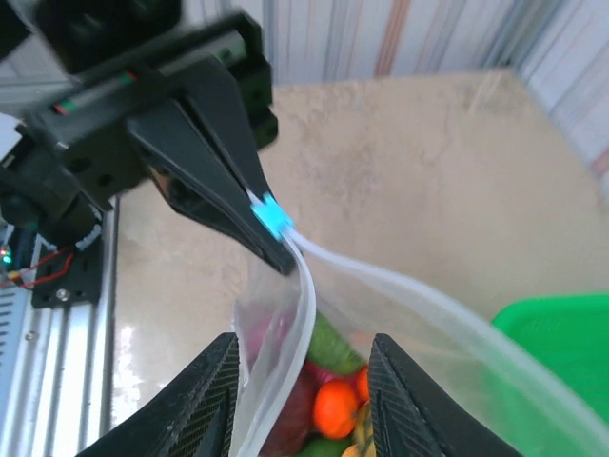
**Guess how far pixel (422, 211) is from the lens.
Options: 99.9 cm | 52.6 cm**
52.6 cm

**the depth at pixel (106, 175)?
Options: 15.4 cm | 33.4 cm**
15.4 cm

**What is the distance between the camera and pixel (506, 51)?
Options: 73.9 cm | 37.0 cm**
73.9 cm

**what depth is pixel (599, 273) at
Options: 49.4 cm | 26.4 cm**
49.4 cm

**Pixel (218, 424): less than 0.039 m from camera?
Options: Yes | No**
No

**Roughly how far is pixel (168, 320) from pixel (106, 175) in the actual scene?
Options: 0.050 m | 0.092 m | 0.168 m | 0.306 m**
0.306 m

